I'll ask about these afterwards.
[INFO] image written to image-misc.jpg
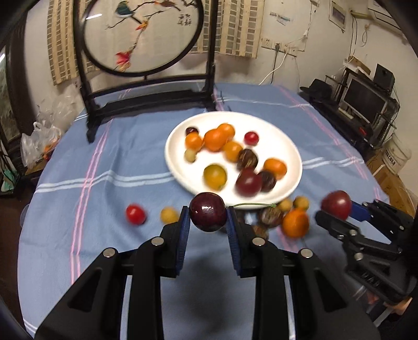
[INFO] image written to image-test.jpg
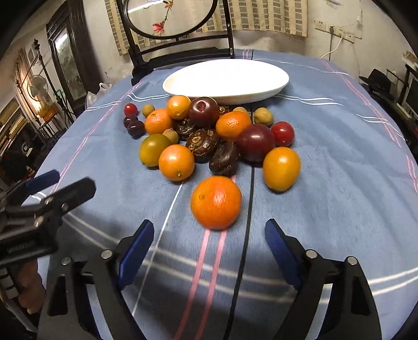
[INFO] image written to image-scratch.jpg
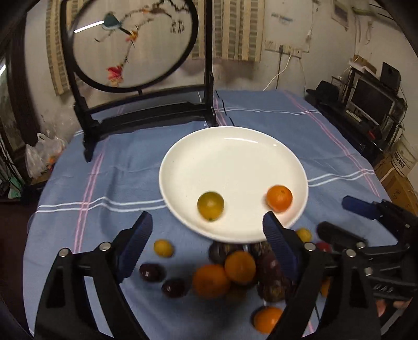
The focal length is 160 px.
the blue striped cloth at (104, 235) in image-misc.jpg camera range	7.3 in
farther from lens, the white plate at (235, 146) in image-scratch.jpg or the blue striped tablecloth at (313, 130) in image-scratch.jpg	The blue striped tablecloth
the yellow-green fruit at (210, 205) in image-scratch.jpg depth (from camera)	8.2 in
